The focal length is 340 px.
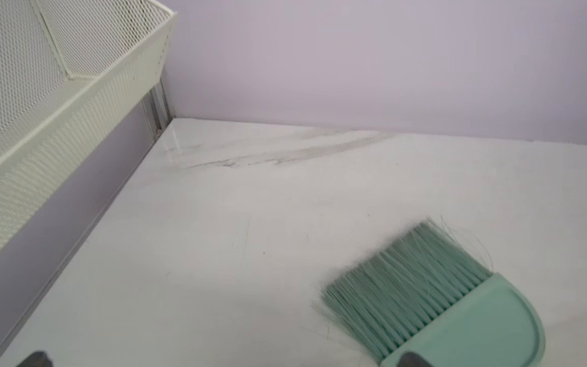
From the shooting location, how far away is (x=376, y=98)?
45.7 cm

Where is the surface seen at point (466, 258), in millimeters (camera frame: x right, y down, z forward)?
(134, 56, 311)

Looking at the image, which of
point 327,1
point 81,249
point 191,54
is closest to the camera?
point 81,249

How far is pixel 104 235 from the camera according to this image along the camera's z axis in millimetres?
339

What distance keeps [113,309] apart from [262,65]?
0.327 m

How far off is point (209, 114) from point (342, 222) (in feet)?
0.915

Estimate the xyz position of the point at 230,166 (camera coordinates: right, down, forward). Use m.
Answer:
(-0.080, -0.020, 0.414)

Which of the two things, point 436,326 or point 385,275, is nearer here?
point 436,326

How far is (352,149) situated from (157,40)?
0.262 metres

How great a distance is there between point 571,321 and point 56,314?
1.326 ft

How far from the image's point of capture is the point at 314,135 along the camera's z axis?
452 mm

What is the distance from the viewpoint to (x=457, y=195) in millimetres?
374

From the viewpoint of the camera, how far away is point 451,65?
42.0cm

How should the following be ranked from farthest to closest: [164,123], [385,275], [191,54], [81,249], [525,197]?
[164,123] > [191,54] > [525,197] > [81,249] > [385,275]

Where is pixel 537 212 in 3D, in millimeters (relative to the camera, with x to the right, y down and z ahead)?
(212, 24, 358)

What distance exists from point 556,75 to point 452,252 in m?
0.232

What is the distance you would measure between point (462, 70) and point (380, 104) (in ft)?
0.294

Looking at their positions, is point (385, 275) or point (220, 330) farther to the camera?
point (385, 275)

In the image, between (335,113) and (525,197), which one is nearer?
(525,197)

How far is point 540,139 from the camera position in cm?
45.6

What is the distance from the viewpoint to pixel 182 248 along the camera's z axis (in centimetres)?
32.7

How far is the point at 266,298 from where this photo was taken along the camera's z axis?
0.291 meters

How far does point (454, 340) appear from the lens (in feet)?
0.872
